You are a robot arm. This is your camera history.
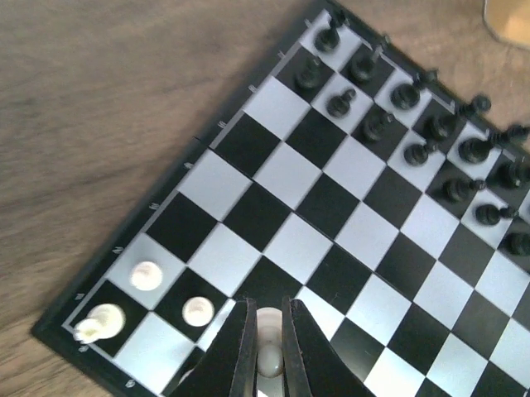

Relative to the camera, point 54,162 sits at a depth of 202 mm.
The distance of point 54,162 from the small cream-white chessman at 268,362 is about 191 mm.
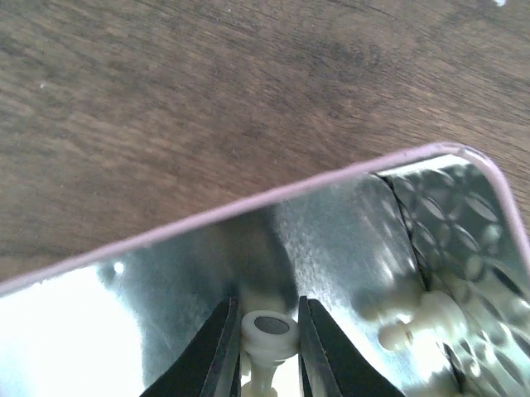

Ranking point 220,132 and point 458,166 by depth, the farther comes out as point 220,132.
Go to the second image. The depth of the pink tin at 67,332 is 99 mm.
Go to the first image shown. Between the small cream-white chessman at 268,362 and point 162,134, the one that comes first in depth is the small cream-white chessman at 268,362.
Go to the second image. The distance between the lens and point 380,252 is 109 mm.
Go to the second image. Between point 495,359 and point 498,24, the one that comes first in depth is point 495,359.
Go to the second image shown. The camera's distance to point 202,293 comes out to 103 mm.
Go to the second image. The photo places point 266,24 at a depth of 111 mm.
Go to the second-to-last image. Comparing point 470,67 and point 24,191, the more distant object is point 470,67.
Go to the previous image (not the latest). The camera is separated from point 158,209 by 191 mm.
